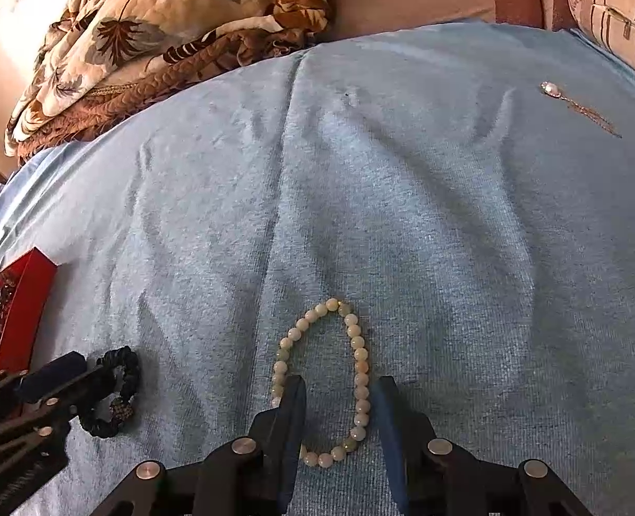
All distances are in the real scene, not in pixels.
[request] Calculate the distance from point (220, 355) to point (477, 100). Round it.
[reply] 26 cm.
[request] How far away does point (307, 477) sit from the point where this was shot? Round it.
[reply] 10 cm.
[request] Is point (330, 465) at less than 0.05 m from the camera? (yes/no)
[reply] No.
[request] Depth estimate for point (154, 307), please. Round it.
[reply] 18 cm.
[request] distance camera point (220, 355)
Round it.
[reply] 15 cm.
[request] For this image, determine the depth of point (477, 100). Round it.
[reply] 21 cm.
